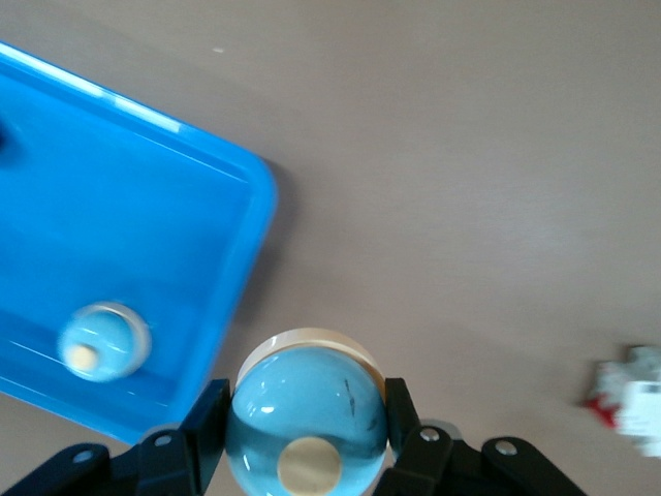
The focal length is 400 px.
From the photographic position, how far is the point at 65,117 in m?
0.318

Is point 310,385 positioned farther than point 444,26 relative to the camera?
No

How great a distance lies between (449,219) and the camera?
320 millimetres

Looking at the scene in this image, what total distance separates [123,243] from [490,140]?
0.308m

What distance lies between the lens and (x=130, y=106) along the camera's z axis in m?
0.285

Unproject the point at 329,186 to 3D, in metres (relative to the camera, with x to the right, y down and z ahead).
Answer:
(-0.002, -0.050, 0.320)

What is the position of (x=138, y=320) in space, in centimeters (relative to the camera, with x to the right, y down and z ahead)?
(-16.6, 6.1, 33.9)

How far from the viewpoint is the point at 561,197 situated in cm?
31.3

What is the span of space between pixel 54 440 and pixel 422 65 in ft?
1.514

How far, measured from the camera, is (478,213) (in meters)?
0.318

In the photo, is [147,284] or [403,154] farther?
[147,284]

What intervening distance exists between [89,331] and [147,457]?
250 millimetres

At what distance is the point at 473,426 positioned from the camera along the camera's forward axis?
348 mm

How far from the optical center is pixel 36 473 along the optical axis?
0.097 metres

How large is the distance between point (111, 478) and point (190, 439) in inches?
0.84

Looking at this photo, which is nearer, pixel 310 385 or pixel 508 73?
pixel 310 385

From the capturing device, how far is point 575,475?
0.351m
